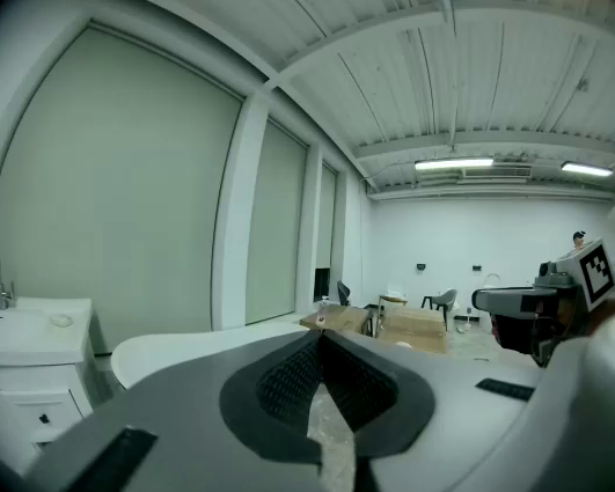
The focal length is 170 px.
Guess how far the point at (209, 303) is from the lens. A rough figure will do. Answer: 129 centimeters
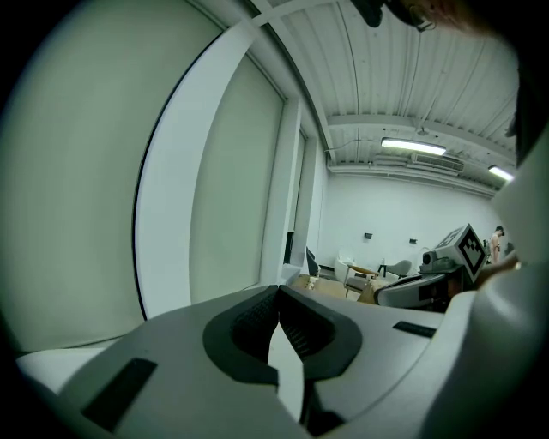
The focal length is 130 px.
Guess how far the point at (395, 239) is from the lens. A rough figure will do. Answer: 241 centimeters
